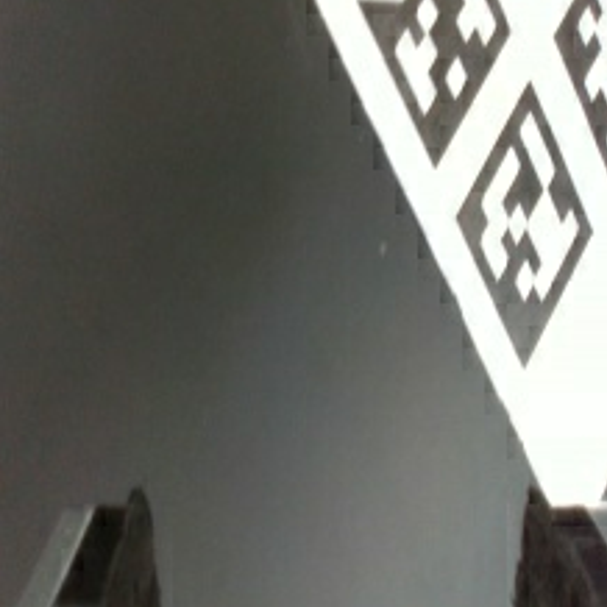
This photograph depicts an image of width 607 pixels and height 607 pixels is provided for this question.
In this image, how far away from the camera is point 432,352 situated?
174 millimetres

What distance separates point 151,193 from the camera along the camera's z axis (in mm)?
152

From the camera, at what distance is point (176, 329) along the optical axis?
155mm

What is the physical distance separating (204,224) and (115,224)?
2.9cm

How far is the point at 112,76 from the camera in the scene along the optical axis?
5.87 inches

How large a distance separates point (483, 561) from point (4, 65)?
0.20m

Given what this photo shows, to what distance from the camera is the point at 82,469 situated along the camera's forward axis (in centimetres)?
15.0

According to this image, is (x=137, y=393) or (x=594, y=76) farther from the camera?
(x=594, y=76)

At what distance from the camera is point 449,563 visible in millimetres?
178

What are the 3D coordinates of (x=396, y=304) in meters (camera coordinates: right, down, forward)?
(0.036, 0.000, 0.171)

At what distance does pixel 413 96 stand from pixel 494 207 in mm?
43

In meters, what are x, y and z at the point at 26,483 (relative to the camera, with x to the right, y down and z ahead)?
(-0.091, 0.033, 0.146)

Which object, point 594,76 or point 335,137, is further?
point 594,76

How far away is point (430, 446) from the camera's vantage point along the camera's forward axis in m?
0.17

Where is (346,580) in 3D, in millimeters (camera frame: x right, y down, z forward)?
(17, 60, 169)

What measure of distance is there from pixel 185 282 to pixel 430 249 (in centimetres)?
9.4

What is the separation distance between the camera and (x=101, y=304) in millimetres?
150

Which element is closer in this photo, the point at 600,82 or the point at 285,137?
the point at 285,137

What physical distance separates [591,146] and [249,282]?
15.0 centimetres

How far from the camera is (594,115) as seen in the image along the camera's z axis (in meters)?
0.19

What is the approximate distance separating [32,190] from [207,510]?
0.08m
